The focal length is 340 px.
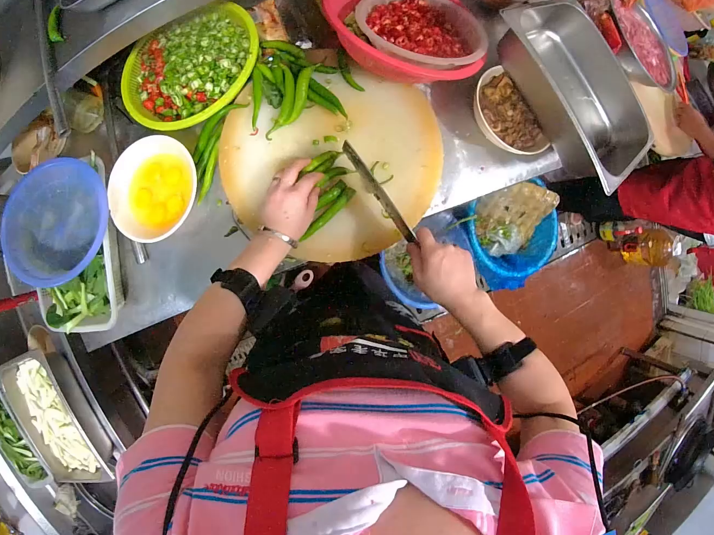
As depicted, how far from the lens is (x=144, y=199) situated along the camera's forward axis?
480mm

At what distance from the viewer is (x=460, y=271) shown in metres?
0.414

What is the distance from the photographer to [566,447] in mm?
250

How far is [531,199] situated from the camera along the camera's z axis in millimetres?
1030

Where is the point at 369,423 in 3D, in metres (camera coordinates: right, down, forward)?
(0.009, 0.115, 0.227)

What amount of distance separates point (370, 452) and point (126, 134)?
0.651m

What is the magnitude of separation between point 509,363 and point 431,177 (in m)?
0.314

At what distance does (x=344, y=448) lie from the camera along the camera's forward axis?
8.34 inches

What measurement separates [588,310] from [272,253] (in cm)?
177.1

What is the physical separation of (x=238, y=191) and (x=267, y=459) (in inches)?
16.50

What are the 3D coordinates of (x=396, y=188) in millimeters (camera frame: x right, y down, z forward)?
(62, -126, 521)

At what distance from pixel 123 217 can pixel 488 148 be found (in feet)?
2.166

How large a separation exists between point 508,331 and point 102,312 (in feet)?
2.128

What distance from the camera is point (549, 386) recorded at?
1.127 feet

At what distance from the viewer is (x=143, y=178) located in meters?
0.473

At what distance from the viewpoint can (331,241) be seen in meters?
0.527

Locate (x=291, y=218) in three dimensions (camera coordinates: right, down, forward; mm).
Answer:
(-88, -66, 440)

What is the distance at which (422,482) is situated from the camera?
0.577 ft
